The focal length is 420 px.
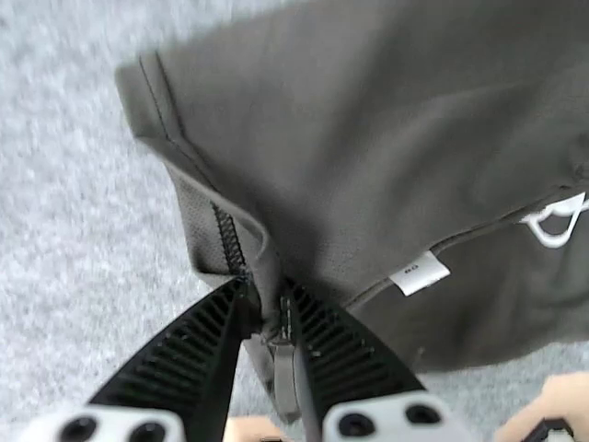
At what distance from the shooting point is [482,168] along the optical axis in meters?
0.179

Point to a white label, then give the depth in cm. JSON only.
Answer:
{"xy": [419, 273], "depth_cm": 18.9}

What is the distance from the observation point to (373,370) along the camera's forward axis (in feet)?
0.294

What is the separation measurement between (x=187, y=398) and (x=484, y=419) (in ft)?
0.755

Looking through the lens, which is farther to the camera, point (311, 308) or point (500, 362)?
point (500, 362)

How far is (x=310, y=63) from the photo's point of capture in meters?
0.166

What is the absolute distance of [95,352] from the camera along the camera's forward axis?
0.768 feet

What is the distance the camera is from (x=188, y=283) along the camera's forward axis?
21.6 centimetres

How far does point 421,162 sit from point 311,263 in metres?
0.064

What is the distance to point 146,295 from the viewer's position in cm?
21.9

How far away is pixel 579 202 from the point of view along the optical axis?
0.604 ft

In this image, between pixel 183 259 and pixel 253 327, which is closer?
pixel 253 327

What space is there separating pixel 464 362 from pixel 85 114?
0.718ft

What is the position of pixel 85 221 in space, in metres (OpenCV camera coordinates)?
(-0.096, 0.002, 0.203)

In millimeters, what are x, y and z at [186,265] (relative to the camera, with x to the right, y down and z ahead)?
(-49, 24, 212)

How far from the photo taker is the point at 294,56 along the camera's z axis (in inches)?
6.55

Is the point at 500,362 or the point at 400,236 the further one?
the point at 500,362

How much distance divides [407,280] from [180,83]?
130 millimetres
